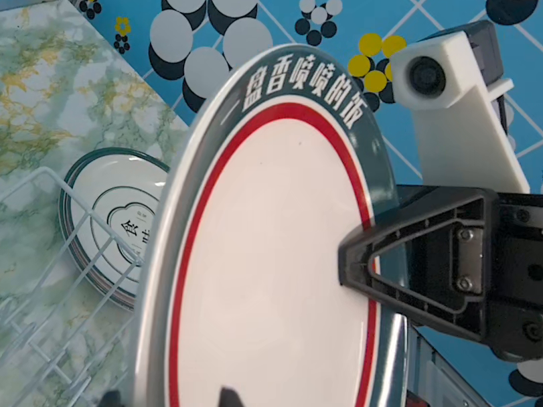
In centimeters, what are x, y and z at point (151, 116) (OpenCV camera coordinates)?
(-17.5, -12.1, 63.3)

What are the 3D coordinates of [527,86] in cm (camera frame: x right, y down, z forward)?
(28.5, -13.0, 59.4)

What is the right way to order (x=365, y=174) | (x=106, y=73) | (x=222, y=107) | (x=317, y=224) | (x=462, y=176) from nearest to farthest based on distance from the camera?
1. (x=222, y=107)
2. (x=317, y=224)
3. (x=365, y=174)
4. (x=462, y=176)
5. (x=106, y=73)

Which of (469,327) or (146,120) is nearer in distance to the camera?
(469,327)

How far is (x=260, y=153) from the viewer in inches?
5.99

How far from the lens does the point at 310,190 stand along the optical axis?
188 mm

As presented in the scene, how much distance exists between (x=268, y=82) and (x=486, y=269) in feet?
0.469

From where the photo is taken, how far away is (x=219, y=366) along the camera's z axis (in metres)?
0.137

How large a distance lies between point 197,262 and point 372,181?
12.4cm

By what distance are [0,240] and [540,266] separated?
393 mm

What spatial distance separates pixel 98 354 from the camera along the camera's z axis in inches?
15.69

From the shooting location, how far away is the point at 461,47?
0.782ft

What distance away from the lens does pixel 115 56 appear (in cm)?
64.9

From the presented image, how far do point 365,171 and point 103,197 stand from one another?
33.4cm

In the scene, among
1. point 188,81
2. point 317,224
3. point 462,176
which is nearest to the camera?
point 317,224

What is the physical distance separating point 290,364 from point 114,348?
28.4 cm

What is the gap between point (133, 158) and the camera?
0.522m

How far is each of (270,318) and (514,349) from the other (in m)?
0.118

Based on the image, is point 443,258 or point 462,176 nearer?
point 443,258

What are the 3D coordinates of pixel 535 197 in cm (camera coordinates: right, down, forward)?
(11.5, -0.4, 23.9)

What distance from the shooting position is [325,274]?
0.675 feet

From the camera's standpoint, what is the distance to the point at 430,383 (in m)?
0.729

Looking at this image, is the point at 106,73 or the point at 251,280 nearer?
the point at 251,280
